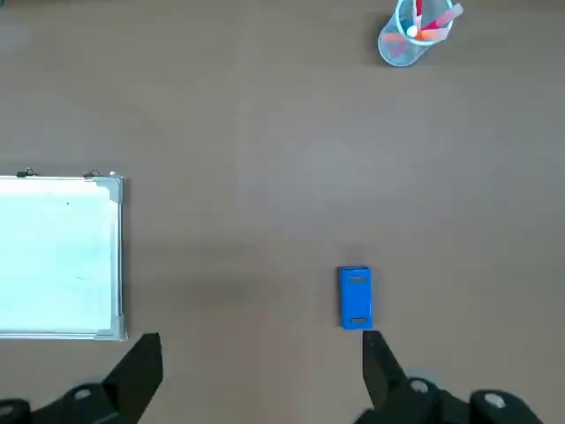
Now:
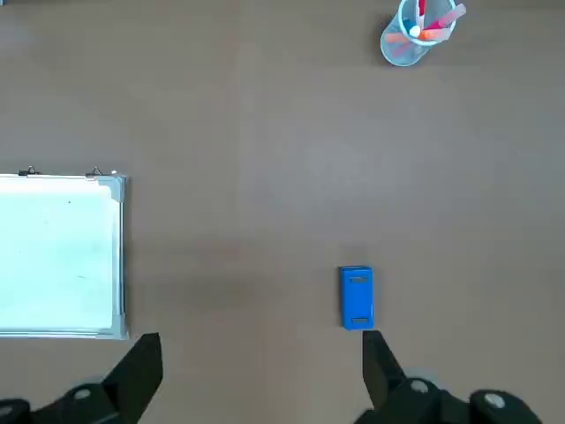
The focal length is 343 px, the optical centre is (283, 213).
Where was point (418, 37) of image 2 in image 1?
[416, 37]
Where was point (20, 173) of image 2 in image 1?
[18, 174]
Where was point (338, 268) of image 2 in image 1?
[337, 269]
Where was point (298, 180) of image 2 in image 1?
[297, 180]
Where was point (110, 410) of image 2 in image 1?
on the gripper
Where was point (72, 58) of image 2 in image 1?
[70, 59]
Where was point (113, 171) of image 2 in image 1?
[111, 173]
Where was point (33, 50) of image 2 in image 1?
[30, 52]
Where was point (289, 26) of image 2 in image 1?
[286, 26]
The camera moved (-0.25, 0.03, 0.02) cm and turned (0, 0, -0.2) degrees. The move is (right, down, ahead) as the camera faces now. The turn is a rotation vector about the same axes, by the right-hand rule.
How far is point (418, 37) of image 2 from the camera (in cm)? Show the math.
Same point in image 1: (416, 37)
Lens distortion: small
Without the rotation = (416, 37) rotated by (0, 0, 0.2) degrees = (417, 37)
Shift in x = 417 − 418 = -1 px, too small to triangulate
Estimated depth ≈ 51.9 cm
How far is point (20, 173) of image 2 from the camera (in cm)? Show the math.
Same point in image 1: (18, 174)
Lens distortion: small
Without the rotation = (18, 174) rotated by (0, 0, 0.2) degrees = (18, 173)
Shift in x = 18 − 20 = -2 px, too small to triangulate
Estimated depth ≈ 60.1 cm
